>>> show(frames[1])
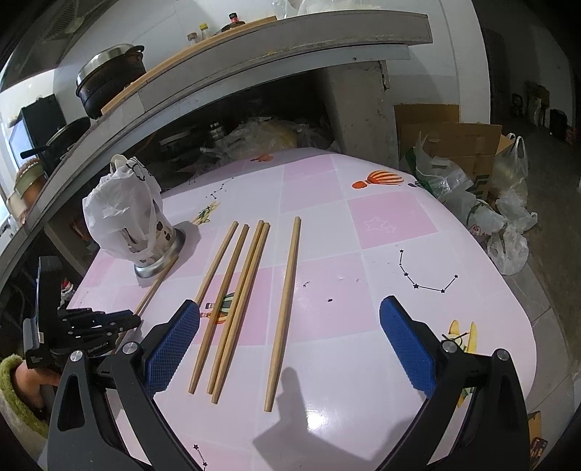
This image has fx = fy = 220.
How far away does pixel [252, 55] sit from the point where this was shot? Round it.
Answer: Roughly 29cm.
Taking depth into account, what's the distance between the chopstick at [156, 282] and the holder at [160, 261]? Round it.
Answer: Approximately 4cm.
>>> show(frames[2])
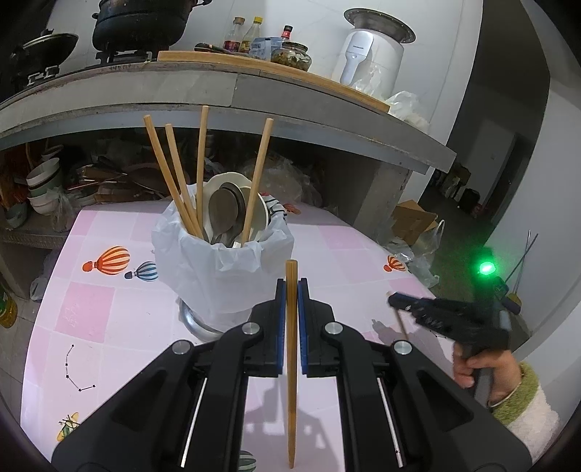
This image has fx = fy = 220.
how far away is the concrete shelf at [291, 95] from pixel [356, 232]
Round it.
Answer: I'd say 38cm.
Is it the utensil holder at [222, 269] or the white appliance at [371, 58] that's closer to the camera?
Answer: Should be the utensil holder.
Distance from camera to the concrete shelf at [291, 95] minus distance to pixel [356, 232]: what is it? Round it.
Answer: Roughly -25cm.
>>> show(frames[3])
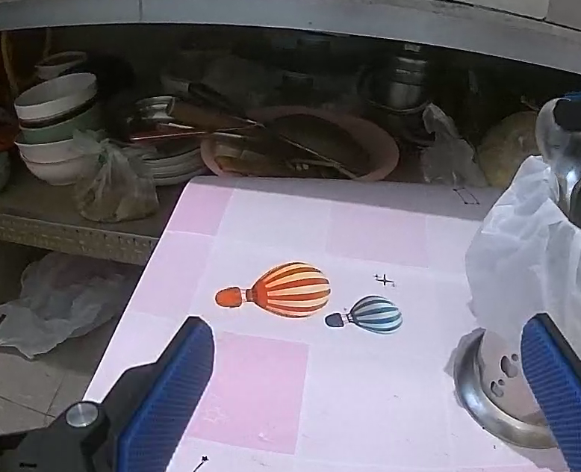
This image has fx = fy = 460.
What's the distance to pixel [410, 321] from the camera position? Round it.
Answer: Looks like 36cm.
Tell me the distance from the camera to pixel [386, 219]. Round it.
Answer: About 46cm from the camera.
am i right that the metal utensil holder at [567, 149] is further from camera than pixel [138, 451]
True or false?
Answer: true
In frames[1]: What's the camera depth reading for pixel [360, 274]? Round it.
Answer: Around 21cm.
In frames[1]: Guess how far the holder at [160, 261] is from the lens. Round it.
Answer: It's roughly 31cm from the lens.
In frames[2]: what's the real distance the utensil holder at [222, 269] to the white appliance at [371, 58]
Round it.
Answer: Estimated: 76cm.
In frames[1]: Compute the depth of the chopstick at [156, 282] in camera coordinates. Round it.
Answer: I'd estimate 29cm.
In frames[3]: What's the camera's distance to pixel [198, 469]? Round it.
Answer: About 26cm.
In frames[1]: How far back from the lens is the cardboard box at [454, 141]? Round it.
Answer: The depth is 57cm.
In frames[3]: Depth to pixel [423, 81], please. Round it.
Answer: Roughly 79cm from the viewpoint.
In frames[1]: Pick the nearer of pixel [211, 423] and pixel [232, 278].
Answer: Pixel [211, 423] is in front.
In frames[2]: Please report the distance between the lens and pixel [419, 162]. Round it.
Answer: The camera is 53cm from pixel [419, 162].
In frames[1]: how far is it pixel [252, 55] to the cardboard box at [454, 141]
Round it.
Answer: 71cm
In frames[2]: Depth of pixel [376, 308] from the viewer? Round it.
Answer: Looks like 37cm.
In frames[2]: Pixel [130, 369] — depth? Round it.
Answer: It's about 17cm away.
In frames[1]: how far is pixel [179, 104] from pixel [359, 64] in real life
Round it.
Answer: They're about 39cm apart.
